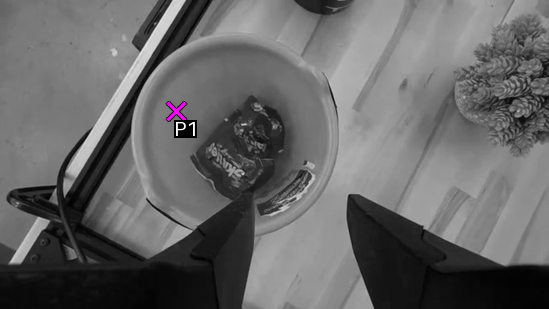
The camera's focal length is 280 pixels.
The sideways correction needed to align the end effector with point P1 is 10 cm to the left.
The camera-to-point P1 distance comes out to 26 cm.
